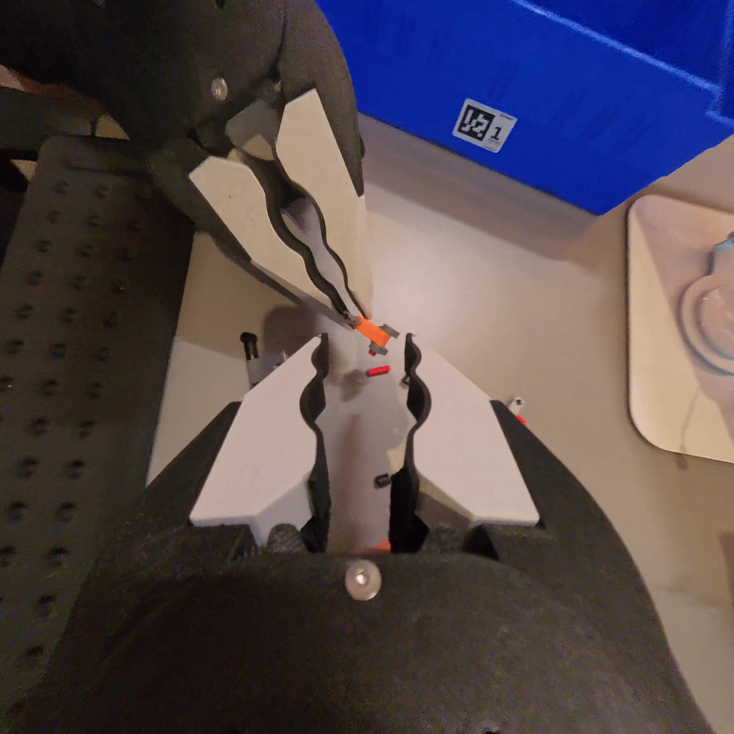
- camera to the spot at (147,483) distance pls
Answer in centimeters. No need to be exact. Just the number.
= 19
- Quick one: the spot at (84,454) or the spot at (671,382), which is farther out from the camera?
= spot at (671,382)
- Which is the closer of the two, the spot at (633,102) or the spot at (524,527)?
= spot at (524,527)
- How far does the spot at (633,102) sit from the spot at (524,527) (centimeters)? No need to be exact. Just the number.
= 26
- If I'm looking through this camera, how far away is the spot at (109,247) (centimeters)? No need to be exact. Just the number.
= 20
